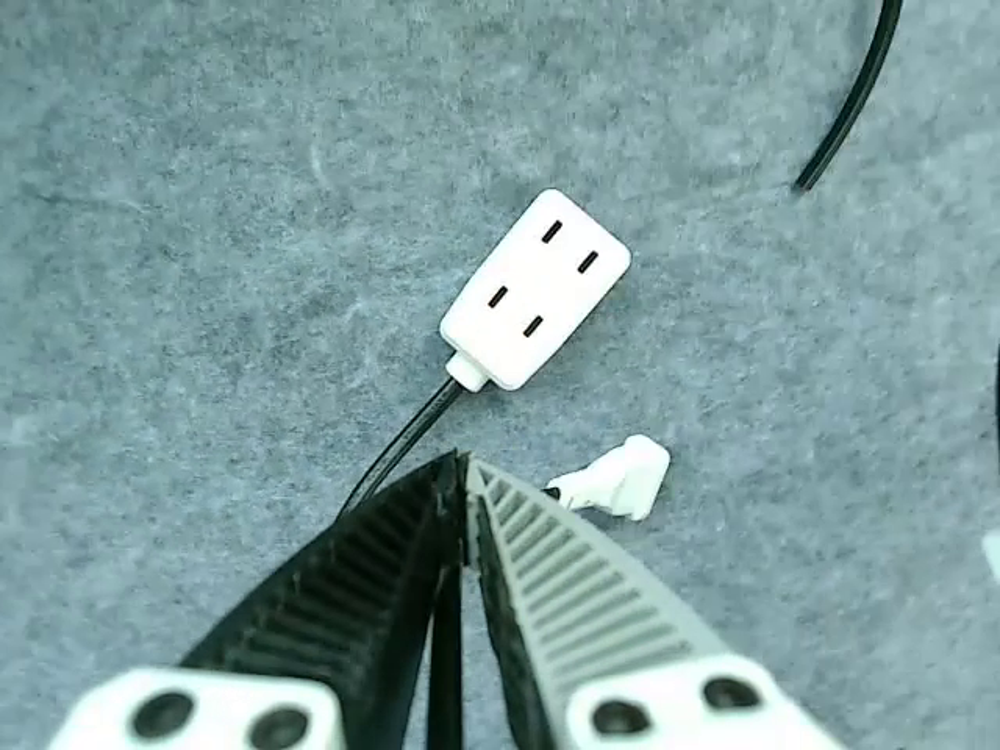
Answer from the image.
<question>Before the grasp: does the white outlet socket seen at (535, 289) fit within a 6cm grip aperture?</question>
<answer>yes</answer>
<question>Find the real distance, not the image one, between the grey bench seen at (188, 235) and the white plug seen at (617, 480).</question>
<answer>approx 14.2cm</answer>
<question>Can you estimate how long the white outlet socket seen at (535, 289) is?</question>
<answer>Maybe 5.8cm.</answer>
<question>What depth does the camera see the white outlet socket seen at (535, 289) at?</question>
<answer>Roughly 18.6cm.</answer>
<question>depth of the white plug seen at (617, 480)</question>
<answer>It's 21.2cm away.</answer>
